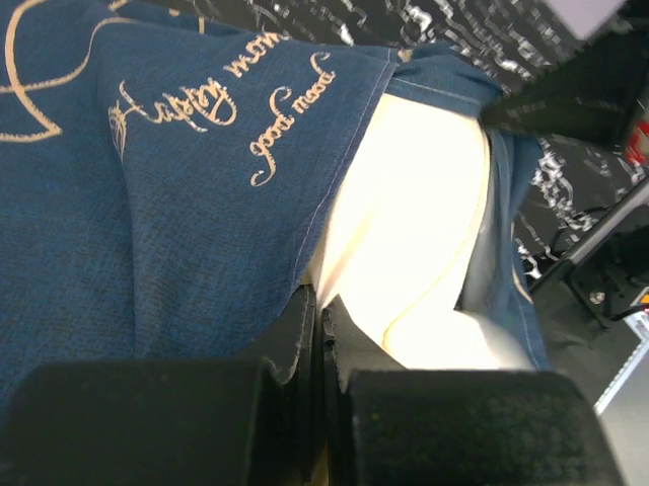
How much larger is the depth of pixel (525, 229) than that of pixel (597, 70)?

approx. 0.231 metres

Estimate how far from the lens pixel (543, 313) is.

approx. 0.405 metres

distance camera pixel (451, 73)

approx. 0.250 metres

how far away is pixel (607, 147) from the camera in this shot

approx. 0.219 metres

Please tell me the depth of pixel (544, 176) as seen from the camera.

approx. 0.482 metres

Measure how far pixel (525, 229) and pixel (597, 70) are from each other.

approx. 0.256 metres

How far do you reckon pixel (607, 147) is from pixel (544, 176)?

approx. 0.287 metres

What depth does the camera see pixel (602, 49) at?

approx. 0.208 metres

